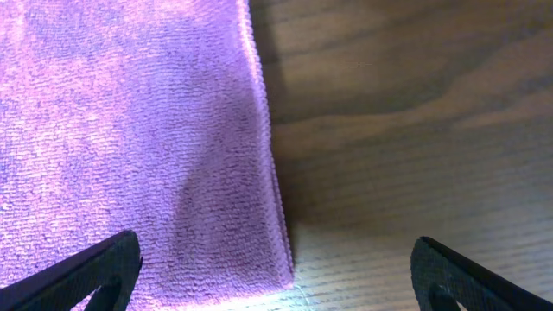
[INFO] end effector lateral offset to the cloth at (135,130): 6.5 centimetres to the left.
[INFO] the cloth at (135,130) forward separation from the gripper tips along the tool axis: 5.2 centimetres.
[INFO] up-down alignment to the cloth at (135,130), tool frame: 2.7 centimetres up.
